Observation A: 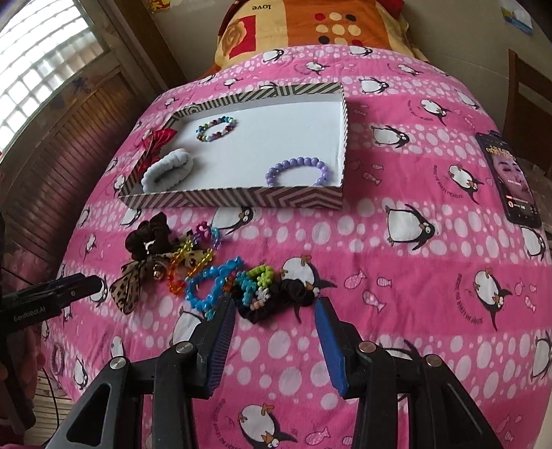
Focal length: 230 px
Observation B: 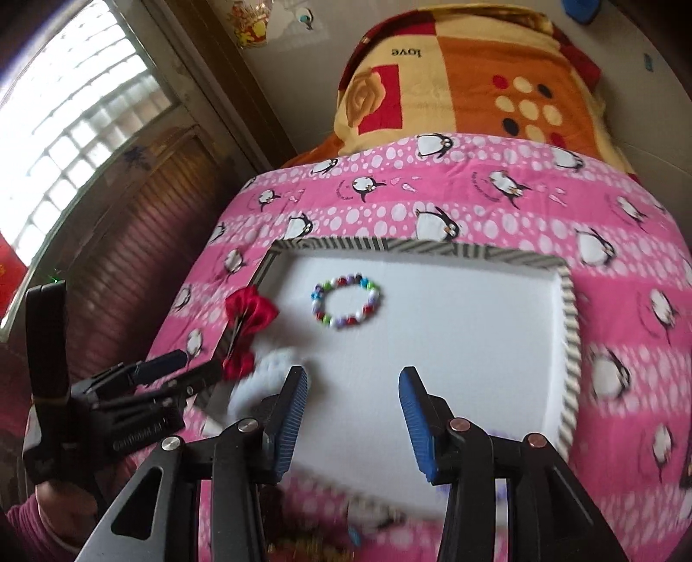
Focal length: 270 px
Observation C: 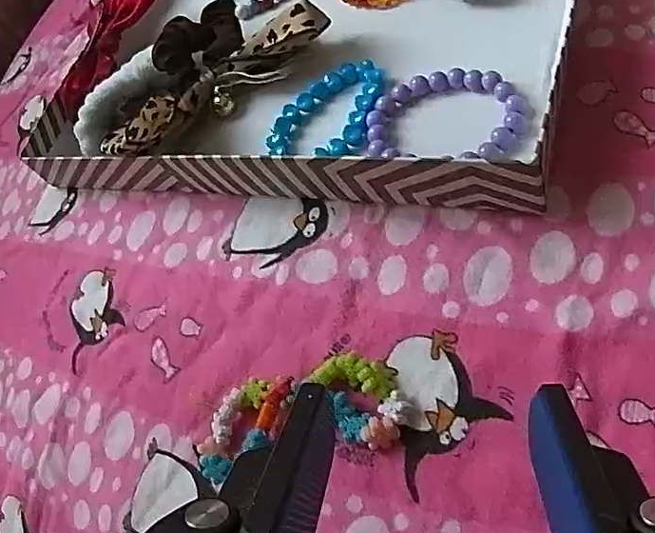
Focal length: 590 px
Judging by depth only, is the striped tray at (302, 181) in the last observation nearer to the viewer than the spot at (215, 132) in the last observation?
Yep.
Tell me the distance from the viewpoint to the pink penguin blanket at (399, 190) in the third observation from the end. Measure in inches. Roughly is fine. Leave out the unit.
9
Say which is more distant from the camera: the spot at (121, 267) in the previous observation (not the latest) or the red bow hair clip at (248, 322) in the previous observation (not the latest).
spot at (121, 267) in the previous observation (not the latest)
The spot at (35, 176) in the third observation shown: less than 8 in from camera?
Nope.
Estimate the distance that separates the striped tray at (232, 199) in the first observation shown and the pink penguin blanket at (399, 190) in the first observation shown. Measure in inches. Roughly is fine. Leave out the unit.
7
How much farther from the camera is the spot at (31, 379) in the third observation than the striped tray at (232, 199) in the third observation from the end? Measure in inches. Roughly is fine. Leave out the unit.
2
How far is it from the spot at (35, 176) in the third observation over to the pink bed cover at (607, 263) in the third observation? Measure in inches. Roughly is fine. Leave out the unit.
15
